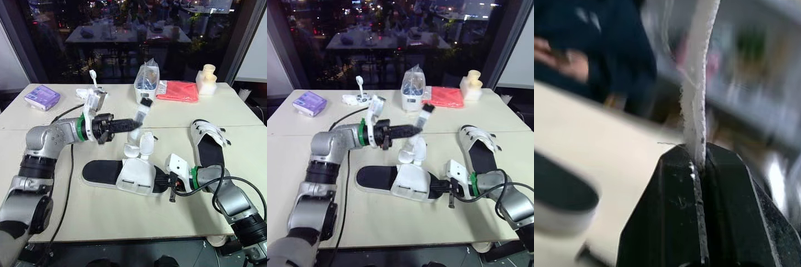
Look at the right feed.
How far back from the lens is the surface at (x=766, y=221), in millimeters? A rough figure will do.

66 mm

Tell me which of the surface at (x=696, y=114) and the surface at (x=545, y=47) sits nearer to the lens.

the surface at (x=696, y=114)

distance camera the surface at (x=650, y=192)
Answer in millimeters. A rough figure will do.

71 mm

Say the depth of the surface at (x=692, y=137). Answer in millimeters. A rough figure will do.

81 mm

